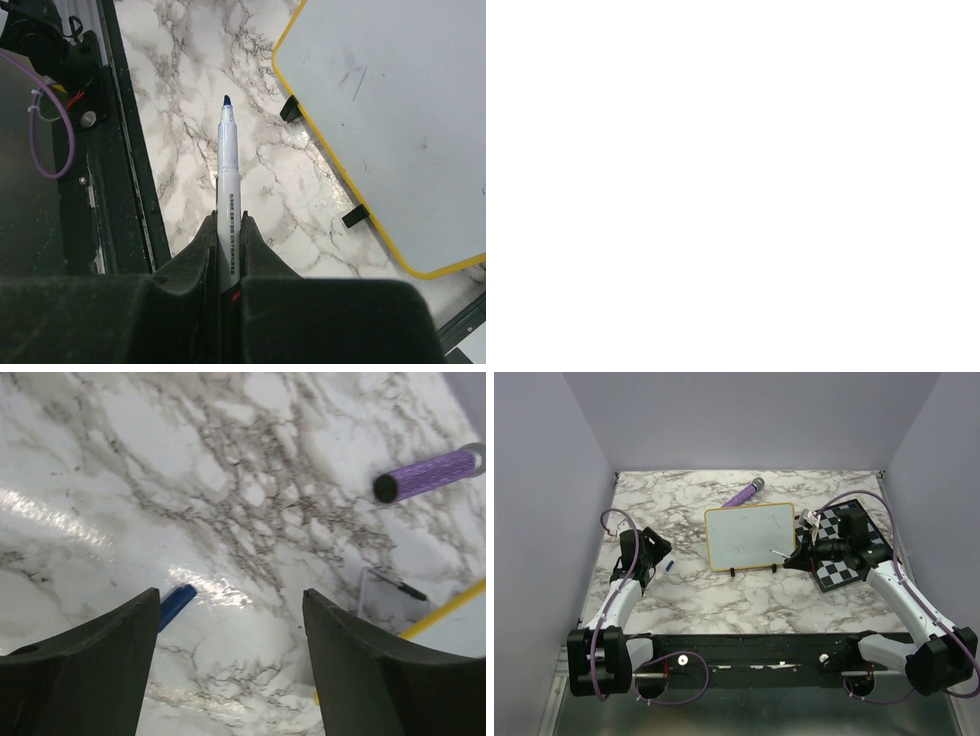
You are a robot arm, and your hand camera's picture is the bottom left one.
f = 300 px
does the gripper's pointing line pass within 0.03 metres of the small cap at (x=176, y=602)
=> no
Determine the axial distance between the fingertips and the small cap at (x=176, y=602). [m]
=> 0.037 metres
